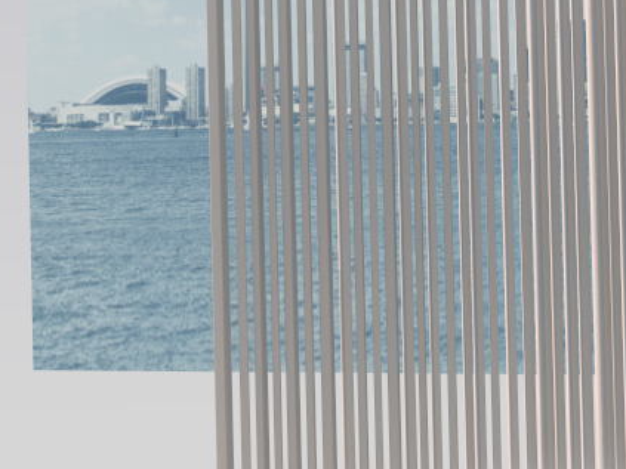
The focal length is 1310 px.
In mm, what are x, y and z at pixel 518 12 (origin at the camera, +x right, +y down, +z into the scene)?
(347, -375, 2213)

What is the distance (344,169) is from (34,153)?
31521mm

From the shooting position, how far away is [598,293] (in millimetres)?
2337

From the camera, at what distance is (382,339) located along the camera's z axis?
105 ft

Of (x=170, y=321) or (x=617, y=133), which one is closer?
(x=617, y=133)

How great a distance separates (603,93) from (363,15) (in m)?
29.7

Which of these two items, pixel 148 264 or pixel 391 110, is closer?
pixel 391 110

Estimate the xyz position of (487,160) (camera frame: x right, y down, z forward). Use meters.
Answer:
(0.29, -0.12, 2.21)

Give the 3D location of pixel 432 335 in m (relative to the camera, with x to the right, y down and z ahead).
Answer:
(0.19, 0.16, 2.18)

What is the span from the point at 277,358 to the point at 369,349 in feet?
99.2

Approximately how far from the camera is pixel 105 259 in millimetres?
32743

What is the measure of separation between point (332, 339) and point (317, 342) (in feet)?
99.3

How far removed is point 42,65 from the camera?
32.6 meters

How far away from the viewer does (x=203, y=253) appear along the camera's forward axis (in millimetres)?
32446

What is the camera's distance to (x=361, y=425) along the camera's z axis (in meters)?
2.14

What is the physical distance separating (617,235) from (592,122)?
0.20m

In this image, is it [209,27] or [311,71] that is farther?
[311,71]

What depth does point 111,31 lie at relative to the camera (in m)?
32.3

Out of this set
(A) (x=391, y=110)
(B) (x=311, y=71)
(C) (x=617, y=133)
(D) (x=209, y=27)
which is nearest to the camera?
(D) (x=209, y=27)

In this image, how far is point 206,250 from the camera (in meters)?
32.5

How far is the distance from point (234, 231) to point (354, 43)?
1193 inches

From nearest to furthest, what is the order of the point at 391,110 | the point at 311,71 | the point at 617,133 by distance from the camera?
the point at 391,110 → the point at 617,133 → the point at 311,71

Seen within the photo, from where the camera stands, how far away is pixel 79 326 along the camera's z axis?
33.0 metres
